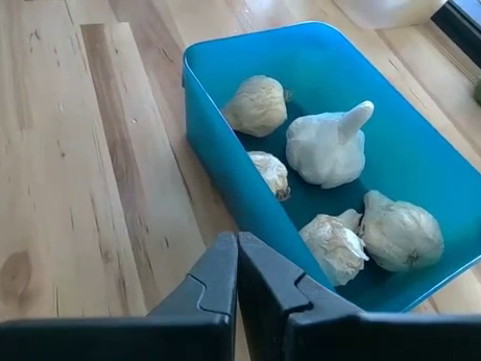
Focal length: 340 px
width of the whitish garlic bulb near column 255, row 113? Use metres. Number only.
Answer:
0.039
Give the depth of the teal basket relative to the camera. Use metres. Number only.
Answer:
0.256
